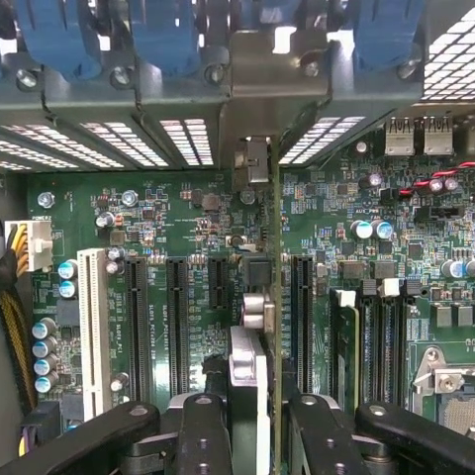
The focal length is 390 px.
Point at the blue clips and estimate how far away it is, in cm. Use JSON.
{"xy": [161, 35], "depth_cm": 7.1}
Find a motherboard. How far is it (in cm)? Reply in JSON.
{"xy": [178, 212], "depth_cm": 19.5}
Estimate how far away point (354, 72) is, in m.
0.08
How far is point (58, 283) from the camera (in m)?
0.20
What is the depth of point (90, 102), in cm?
8.5
